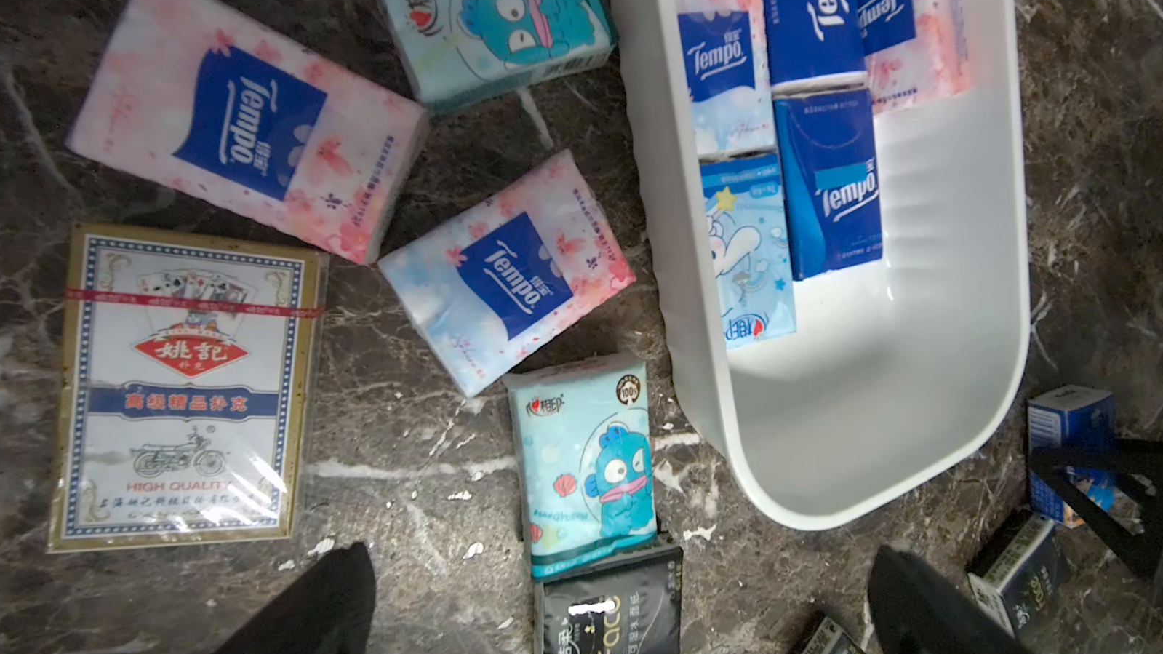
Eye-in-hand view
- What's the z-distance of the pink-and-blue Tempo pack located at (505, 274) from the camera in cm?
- About 16.7 centimeters
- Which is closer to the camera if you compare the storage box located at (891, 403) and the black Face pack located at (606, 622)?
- The black Face pack
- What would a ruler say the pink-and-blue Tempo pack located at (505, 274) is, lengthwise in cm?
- About 7.3 centimeters
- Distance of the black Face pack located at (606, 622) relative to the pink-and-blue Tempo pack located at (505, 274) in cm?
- About 14.0 centimeters
